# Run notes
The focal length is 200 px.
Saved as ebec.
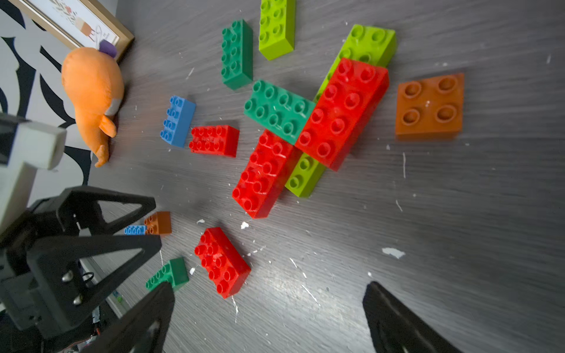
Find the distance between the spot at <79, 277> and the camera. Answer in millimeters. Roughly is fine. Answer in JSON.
{"result_mm": 157}
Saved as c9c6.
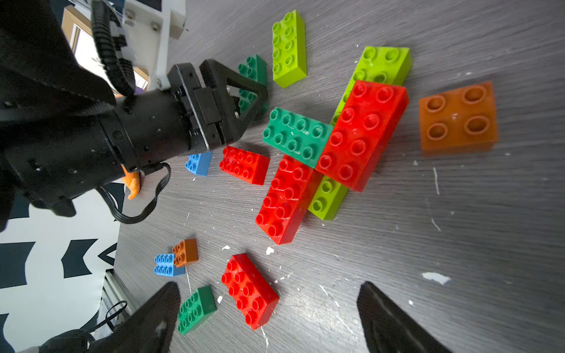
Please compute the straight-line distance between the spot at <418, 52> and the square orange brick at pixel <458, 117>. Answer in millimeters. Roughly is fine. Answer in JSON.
{"result_mm": 64}
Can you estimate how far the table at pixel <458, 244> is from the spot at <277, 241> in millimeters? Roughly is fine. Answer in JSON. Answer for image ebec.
{"result_mm": 132}
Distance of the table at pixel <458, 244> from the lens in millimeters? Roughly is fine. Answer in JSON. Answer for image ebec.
{"result_mm": 119}
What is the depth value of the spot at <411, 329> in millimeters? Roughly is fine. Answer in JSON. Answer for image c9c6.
{"result_mm": 67}
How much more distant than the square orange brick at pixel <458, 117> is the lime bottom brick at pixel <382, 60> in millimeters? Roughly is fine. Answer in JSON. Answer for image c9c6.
{"result_mm": 32}
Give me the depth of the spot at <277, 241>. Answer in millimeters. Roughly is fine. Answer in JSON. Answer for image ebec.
{"result_mm": 193}
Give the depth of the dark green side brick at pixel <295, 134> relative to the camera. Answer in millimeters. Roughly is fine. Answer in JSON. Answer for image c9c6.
{"result_mm": 166}
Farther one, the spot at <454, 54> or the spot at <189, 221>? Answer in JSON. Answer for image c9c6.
{"result": "spot at <189, 221>"}
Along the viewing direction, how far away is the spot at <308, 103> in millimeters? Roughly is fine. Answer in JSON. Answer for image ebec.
{"result_mm": 146}
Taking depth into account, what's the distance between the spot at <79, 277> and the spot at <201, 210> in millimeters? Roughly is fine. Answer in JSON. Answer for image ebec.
{"result_mm": 127}
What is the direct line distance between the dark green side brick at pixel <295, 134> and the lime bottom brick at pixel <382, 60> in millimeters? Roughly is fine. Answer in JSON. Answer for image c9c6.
{"result_mm": 78}
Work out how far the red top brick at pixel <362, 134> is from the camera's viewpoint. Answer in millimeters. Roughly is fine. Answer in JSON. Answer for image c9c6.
{"result_mm": 130}
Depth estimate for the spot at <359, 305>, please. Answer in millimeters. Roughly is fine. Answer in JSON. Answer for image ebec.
{"result_mm": 146}
